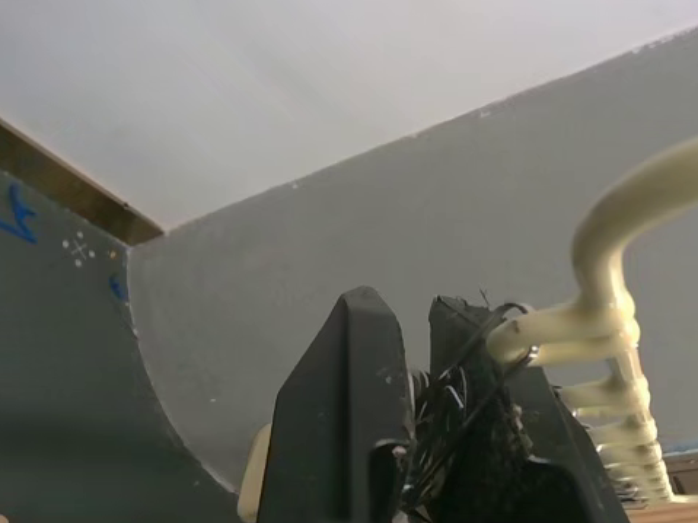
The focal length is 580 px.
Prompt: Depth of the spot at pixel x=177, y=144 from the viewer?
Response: 0.855 meters

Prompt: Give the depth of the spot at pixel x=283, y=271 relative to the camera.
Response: 0.883 meters

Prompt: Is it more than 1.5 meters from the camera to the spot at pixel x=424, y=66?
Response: no

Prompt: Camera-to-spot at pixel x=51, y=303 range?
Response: 0.815 meters

